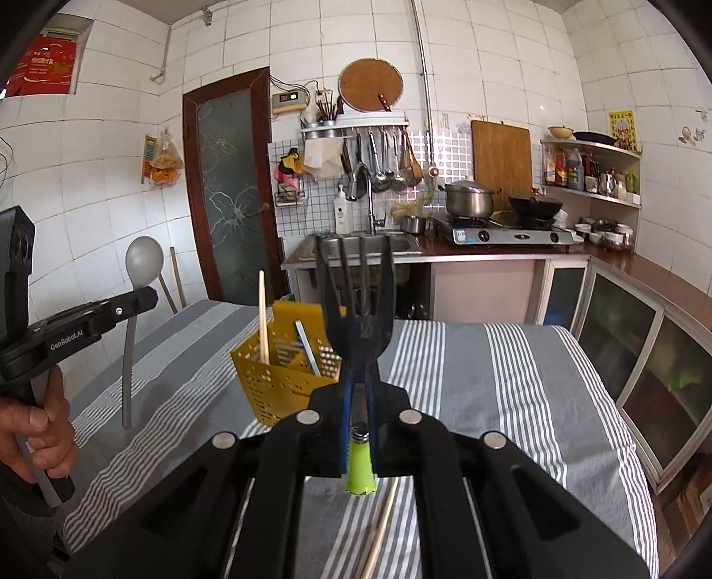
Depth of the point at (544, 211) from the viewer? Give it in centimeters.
109.2 cm.
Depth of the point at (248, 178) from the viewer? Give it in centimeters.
149.4 cm.
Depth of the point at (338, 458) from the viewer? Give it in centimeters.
6.4 cm.
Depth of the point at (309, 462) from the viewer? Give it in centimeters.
6.4 cm.
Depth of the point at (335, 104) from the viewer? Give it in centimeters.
128.2 cm.
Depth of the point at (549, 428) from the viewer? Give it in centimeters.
27.9 cm.
